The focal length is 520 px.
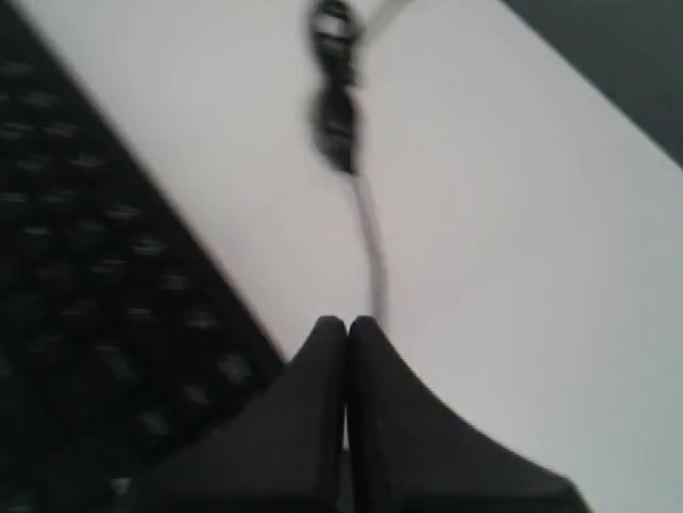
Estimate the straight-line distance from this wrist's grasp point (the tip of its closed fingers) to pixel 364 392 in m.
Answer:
0.038

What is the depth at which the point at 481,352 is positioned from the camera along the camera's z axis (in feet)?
0.867

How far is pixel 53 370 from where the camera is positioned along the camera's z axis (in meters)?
0.209

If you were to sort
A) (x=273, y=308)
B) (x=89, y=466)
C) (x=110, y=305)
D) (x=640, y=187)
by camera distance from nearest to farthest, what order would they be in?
(x=89, y=466) → (x=110, y=305) → (x=273, y=308) → (x=640, y=187)

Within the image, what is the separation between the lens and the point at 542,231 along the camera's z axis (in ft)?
0.968

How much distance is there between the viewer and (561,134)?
0.322m

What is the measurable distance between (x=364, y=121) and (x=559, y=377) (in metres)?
0.170

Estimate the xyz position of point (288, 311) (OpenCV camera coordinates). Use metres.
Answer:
(-0.025, 0.037, 0.255)

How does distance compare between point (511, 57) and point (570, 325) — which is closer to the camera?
point (570, 325)

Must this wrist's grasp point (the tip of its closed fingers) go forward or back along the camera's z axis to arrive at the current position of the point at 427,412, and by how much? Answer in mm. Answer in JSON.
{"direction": "back", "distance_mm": 44}

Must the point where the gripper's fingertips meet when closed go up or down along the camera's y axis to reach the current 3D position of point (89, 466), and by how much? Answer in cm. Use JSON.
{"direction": "down", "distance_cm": 5.2}

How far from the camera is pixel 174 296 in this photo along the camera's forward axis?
0.746 feet

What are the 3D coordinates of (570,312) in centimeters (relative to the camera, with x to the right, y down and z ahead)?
(12.1, 4.1, 28.0)

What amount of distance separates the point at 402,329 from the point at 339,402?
0.592ft

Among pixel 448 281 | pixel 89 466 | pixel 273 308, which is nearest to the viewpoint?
pixel 89 466

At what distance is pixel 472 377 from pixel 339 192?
0.115 metres

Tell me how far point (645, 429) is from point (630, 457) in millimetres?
17

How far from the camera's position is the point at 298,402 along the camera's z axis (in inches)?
3.07

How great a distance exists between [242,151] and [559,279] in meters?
0.184

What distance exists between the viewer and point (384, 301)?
0.265 m

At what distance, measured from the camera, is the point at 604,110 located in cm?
33.4

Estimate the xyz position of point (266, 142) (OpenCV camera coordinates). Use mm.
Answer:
(-40, -50, 283)

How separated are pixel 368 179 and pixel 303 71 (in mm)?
75

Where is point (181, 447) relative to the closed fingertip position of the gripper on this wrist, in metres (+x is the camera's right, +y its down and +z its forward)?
(-0.063, 0.048, 0.085)

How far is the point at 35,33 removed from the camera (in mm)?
272

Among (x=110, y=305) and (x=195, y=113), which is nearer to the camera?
(x=110, y=305)

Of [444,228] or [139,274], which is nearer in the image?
[139,274]
